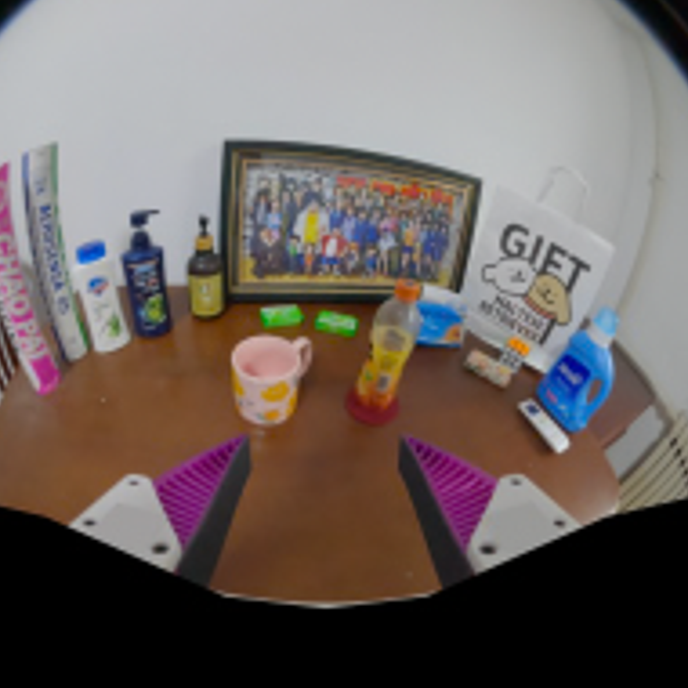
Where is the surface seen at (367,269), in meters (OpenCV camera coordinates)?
(0.056, -0.174, 0.730)

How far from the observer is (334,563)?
0.975ft

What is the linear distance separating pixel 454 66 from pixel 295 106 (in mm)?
431

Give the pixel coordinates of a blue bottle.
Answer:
(577,374)

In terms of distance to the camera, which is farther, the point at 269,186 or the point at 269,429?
the point at 269,186

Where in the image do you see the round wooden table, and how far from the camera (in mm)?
[320, 516], 346 mm

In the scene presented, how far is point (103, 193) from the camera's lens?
495mm

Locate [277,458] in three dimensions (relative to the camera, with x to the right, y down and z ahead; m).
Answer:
(-0.089, 0.156, 0.403)

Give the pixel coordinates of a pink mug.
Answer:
(269, 378)

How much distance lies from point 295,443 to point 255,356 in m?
0.141

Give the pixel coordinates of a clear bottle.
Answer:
(385,349)

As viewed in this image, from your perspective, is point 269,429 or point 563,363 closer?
point 269,429

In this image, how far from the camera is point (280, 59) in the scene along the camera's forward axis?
0.440 m

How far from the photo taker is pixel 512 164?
0.722 m

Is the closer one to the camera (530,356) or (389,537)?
(389,537)

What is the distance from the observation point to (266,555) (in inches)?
11.44

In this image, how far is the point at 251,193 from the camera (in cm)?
57.6

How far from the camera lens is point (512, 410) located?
541 millimetres

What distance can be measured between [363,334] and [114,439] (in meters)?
0.513

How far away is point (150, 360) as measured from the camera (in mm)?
488

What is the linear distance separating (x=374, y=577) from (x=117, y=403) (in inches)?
17.40
